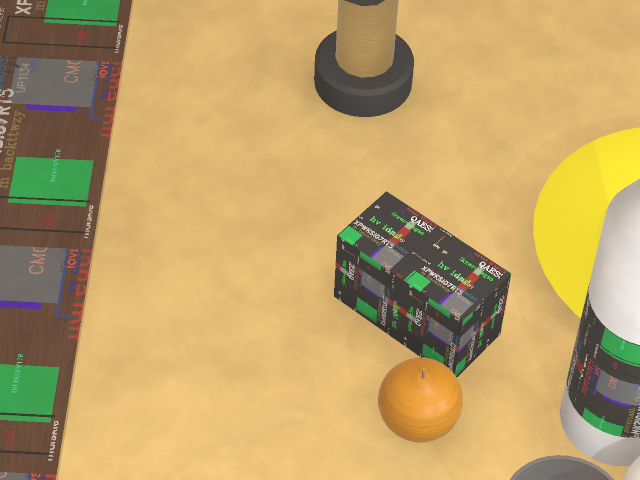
Distance (the spot at pixel [628, 237], the box at [420, 283]): 0.7 feet
Distance (the spot at pixel [601, 211], the spot at pixel [284, 114]): 1.0 feet
distance from camera to the spot at pixel [284, 114]: 5.2 feet
3D dist the spot at pixel [147, 348] to the spot at pixel [438, 296]: 0.8 feet
which nearer the spot at pixel [601, 211] or the spot at pixel [628, 237]: the spot at pixel [628, 237]
the box at [420, 283] depth from viewpoint: 4.5 feet
closest between the spot at pixel [438, 296] and the spot at pixel [383, 140]: the spot at pixel [438, 296]
viewer distance to the spot at pixel [181, 351]: 4.7 feet
